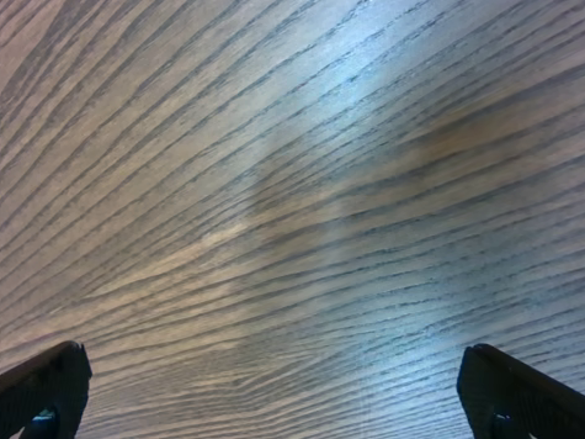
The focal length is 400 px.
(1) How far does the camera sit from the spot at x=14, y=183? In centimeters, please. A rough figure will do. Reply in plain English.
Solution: The z-distance from the camera to the spot at x=14, y=183 is 20 cm.
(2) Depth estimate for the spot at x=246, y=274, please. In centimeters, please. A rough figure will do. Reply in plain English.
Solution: The range from the camera to the spot at x=246, y=274 is 18 cm.
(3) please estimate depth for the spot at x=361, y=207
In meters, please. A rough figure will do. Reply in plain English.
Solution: The range from the camera to the spot at x=361, y=207 is 0.16 m.
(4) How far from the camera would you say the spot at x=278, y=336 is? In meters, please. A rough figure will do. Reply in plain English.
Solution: The spot at x=278, y=336 appears at a camera distance of 0.19 m.
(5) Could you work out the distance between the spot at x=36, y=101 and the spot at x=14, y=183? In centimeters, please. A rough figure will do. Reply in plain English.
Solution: Measured point to point, the spot at x=36, y=101 and the spot at x=14, y=183 are 5 cm apart.
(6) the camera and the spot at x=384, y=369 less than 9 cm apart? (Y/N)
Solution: N
